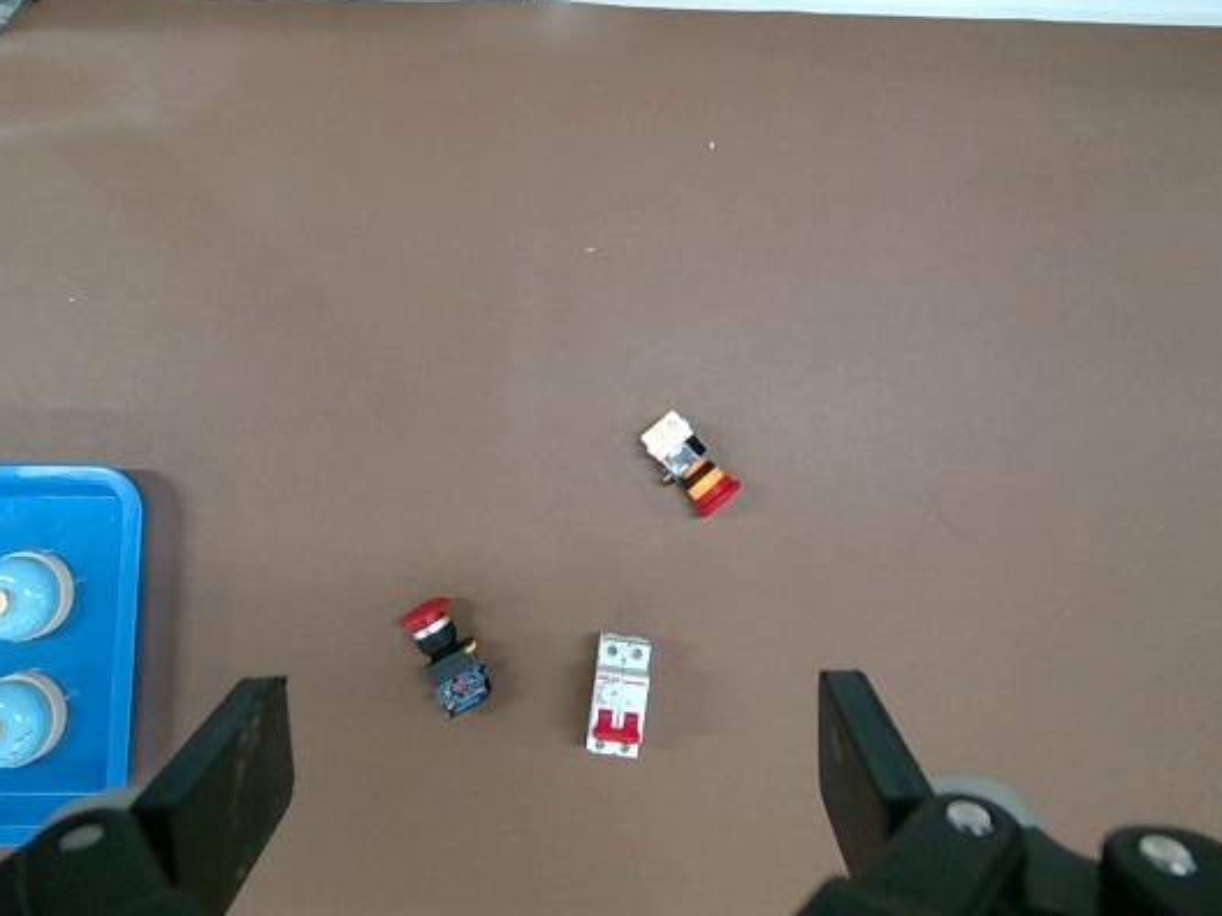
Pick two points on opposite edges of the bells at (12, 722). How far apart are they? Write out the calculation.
Real span ≈ 6.4 cm
Edges: (12, 673), (12, 768)
Apparent span = 768 - 673 = 95 px
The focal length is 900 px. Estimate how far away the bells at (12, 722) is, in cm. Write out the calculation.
Depth = focal length · real span / apparent span = 900 · 6.4 / 95 = 60.6 cm
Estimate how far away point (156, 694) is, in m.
0.658
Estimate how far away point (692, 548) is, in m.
0.670
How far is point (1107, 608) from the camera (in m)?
0.665
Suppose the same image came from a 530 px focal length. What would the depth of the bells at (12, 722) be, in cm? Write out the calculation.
Depth = focal length · real span / apparent span = 530 · 6.4 / 95 = 35.7 cm
